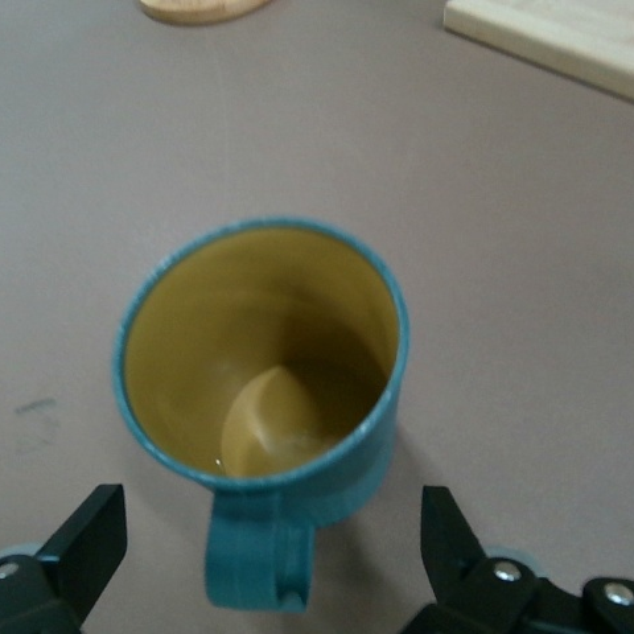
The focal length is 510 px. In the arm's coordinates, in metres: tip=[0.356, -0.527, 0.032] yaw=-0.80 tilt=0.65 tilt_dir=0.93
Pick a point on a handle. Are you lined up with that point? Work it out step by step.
Handle: at (258, 567)
Going straight down, the gripper lands at: (273, 516)
Offset right in the picture ~ 0.002 m
Offset up in the picture ~ -0.018 m
Picture right, in the arm's axes = (cos(yaw), sin(yaw)) = (cos(-0.80), sin(-0.80)) = (0.697, -0.717)
Picture up, in the arm's axes = (-sin(yaw), cos(yaw)) = (0.717, 0.697)
Move = offset right * picture right + offset up * picture up = 0.002 * (0.697, -0.717) + (-0.018) * (0.717, 0.697) = (-0.012, -0.014) m
Goal = tip + move = (0.356, -0.527) + (-0.012, -0.014) = (0.344, -0.541) m
Distance to move = sqrt((-0.012)**2 + (-0.014)**2) = 0.018 m
Lined up (within 0.02 m)? 0.018 < 0.02, so yes
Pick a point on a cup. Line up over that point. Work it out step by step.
Cup: at (264, 337)
Going straight down, the gripper lands at: (273, 516)
Offset right in the picture ~ -0.006 m
Offset up in the picture ~ 0.070 m
Picture right, in the arm's axes = (cos(yaw), sin(yaw)) = (cos(-0.80), sin(-0.80)) = (0.697, -0.717)
Picture up, in the arm's axes = (-sin(yaw), cos(yaw)) = (0.717, 0.697)
Move = offset right * picture right + offset up * picture up = -0.006 * (0.697, -0.717) + 0.070 * (0.717, 0.697) = (0.046, 0.053) m
Goal = tip + move = (0.356, -0.527) + (0.046, 0.053) = (0.402, -0.474) m
Distance to move = sqrt(0.046**2 + 0.053**2) = 0.070 m
Lined up already (within 0.02 m)? 0.070 >= 0.02, so no
